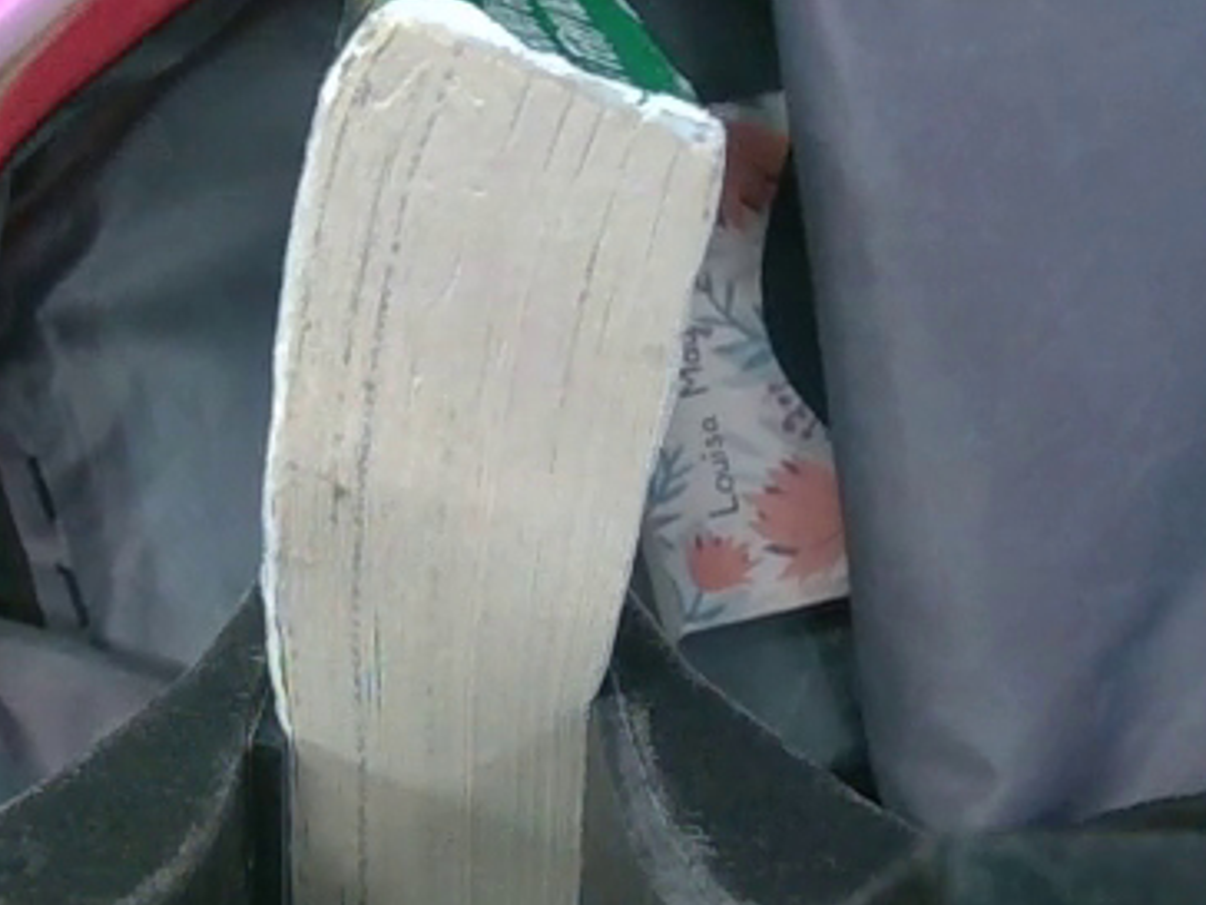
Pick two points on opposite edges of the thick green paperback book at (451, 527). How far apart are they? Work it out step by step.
Real size ≈ 2.7 cm
Endpoints: (265, 502), (633, 553)
Size in the image = √((633 - 265)² + (553 - 502)²) = 372 px
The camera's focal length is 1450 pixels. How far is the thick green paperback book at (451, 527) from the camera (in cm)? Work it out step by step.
Distance = focal length × real size / size in the image = 1450 × 2.7 / 372 = 10.5 cm
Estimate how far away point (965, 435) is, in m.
0.288
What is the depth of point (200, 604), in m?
0.362
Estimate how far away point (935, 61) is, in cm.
28.5
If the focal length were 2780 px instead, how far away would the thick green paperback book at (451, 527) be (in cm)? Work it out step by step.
Distance = focal length × real size / size in the image = 2780 × 2.7 / 372 = 20.2 cm
